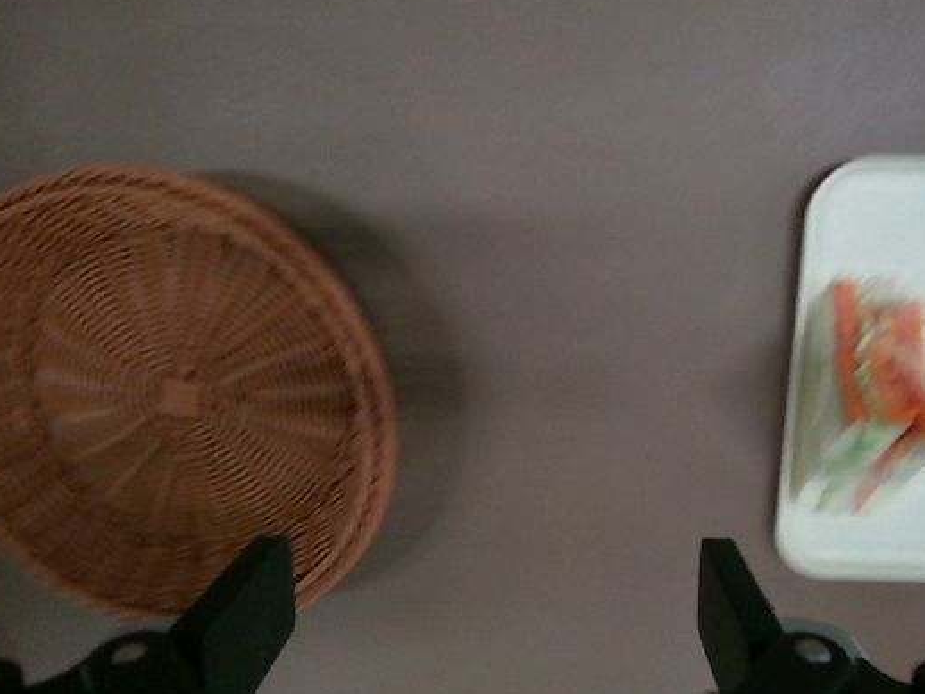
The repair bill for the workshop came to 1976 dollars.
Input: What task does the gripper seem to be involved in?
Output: Moving food between containers
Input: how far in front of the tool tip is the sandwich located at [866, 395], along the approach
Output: 22 centimeters
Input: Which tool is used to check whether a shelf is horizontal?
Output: A spirit level
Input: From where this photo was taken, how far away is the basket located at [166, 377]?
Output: 45 centimeters
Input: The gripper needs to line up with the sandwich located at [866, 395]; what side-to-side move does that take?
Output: 19 centimeters right
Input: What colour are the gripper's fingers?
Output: Black
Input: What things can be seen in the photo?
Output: Wicker basket, tray, wrapped food, gripper fingers
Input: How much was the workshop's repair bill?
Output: 1976 dollars
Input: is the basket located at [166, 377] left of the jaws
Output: yep
